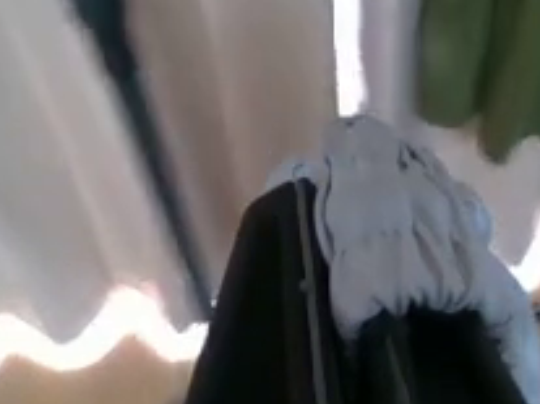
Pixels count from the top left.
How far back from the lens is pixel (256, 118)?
91.9 cm
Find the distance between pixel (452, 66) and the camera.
82.8 cm
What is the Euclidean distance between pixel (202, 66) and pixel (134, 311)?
53.1 cm
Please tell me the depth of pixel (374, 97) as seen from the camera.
87.9 cm
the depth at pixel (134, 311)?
126.3 cm
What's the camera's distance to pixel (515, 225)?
117.1 cm
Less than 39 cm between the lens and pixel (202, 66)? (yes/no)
No
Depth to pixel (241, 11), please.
78.4 cm
